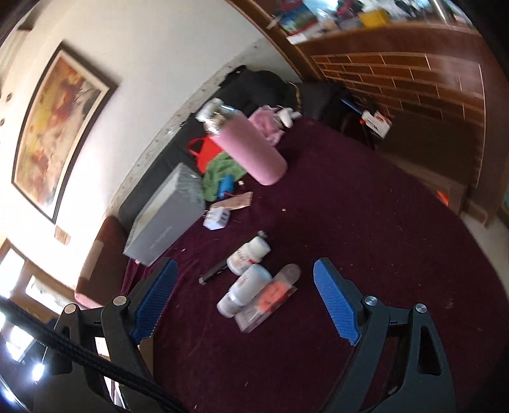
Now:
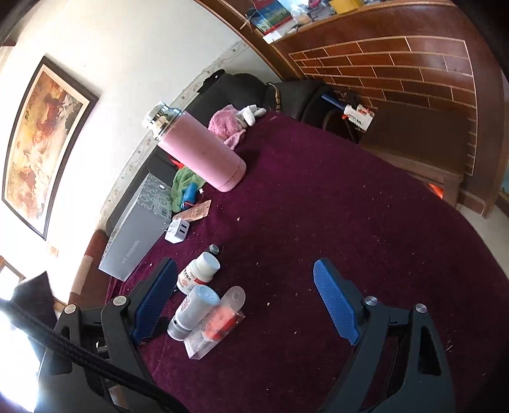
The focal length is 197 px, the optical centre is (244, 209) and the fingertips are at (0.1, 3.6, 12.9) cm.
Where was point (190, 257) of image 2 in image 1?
[233, 242]
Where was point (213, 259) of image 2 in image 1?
[264, 242]
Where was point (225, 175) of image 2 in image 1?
[270, 171]
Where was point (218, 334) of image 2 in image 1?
[271, 306]
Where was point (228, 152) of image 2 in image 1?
[274, 151]
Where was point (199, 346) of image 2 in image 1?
[252, 318]
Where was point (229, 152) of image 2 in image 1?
[274, 151]
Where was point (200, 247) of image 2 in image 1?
[244, 233]
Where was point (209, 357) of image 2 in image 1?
[254, 333]
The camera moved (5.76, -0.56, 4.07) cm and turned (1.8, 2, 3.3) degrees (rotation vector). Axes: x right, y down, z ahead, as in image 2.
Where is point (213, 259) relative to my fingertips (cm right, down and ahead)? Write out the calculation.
Match in image 1: (264, 242)
Lens distortion: small
Without the rotation = (264, 242) rotated by (-1.8, -2, -3.3) degrees = (259, 247)
Disparity in x = 259 - 213 = 46 px
Pixels from centre = 259 - 244 = 15 px
Depth = (focal length * move right - pixels from centre * move ahead) / disparity = (197 * 5.76 - 15 * 4.07) / 46 = (1134.72 - 61.05) / 46 = 1073.67 / 46 = 23.3 cm
Right of the camera ~ -3.7 cm
Down from the camera ~ 6.1 cm
Offset = (right, down, depth) - fingertips = (-3.7, 6.1, 23.3) - (0.1, 3.6, 12.9) = (-3.8, 2.5, 10.4) cm
Between the fingers? no
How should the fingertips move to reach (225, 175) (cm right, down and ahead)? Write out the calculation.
Match in image 1: (270, 171)
Lens distortion: small
Without the rotation = (270, 171) rotated by (-1.8, -2, -3.3) degrees = (261, 176)
Disparity in x = 261 - 225 = 36 px
Pixels from centre = 261 - 244 = 17 px
Depth = (focal length * move right - pixels from centre * move ahead) / disparity = (197 * 5.76 - 17 * 4.07) / 36 = (1134.72 - 69.19) / 36 = 1065.53 / 36 = 29.6 cm
Right of the camera = (x - centre x) * depth / focal length = (225 - 244) * 29.6 / 197 = -2.9 cm
Down from the camera = (y - centre y) * depth / focal length = (175 - 209) * 29.6 / 197 = -5.1 cm
Offset = (right, down, depth) - fingertips = (-2.9, -5.1, 29.6) - (0.1, 3.6, 12.9) = (-3.0, -8.7, 16.7) cm
Between the fingers? no
